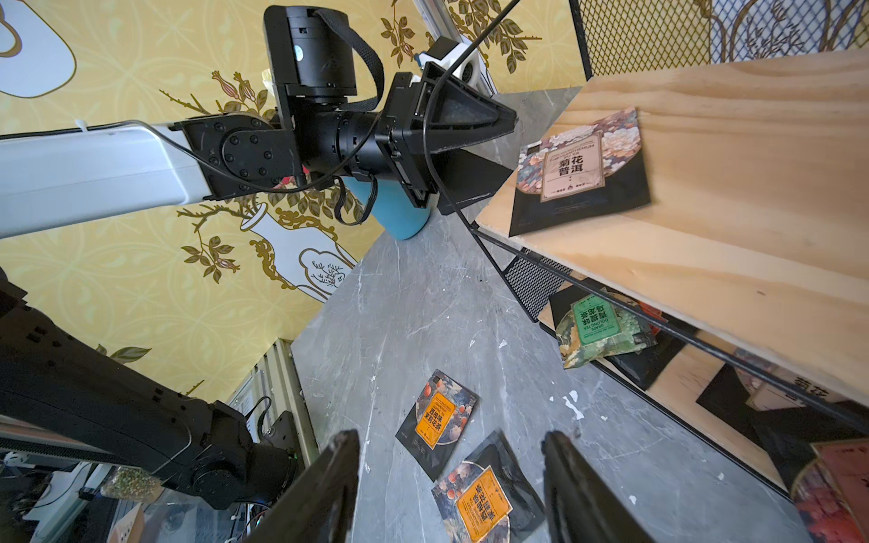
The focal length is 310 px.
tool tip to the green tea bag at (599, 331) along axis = 0.168 m
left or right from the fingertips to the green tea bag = Right
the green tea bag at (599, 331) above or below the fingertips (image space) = Above
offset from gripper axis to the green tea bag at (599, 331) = Right: 0.140 m / down: 0.082 m
